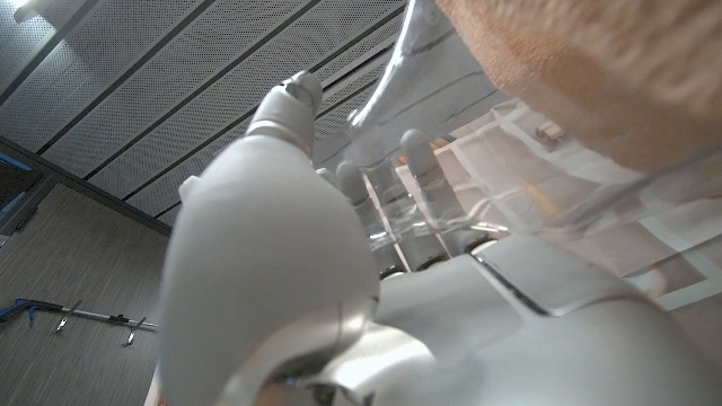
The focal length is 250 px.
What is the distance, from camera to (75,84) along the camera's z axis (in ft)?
3.777

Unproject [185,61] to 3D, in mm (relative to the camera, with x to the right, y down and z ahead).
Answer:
(-760, -607, 1123)

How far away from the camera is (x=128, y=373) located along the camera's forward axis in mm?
1299

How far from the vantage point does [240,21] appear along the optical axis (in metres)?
1.052

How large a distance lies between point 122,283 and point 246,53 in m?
1.355

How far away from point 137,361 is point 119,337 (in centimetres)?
15.0

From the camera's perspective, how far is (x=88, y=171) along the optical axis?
1.436m

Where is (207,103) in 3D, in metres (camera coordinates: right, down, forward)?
(-0.742, -0.486, 1.254)

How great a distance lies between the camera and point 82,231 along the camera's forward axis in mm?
1364

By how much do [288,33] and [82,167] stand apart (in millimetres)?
1366

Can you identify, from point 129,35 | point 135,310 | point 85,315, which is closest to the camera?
point 129,35

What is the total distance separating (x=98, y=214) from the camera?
145.5 centimetres

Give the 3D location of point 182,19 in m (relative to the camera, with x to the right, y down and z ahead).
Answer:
(-0.708, -0.711, 1.026)

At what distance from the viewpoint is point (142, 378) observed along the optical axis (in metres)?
1.337

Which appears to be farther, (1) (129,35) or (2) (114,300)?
(2) (114,300)

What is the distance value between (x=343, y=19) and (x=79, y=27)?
1.073m

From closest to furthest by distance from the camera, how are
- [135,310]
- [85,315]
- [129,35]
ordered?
[129,35]
[85,315]
[135,310]

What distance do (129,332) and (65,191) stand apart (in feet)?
2.586

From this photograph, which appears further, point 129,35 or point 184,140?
point 184,140

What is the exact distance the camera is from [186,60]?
112.3 cm

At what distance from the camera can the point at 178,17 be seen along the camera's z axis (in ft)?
3.346

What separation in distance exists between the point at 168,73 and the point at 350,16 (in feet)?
2.812

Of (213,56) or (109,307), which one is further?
(109,307)
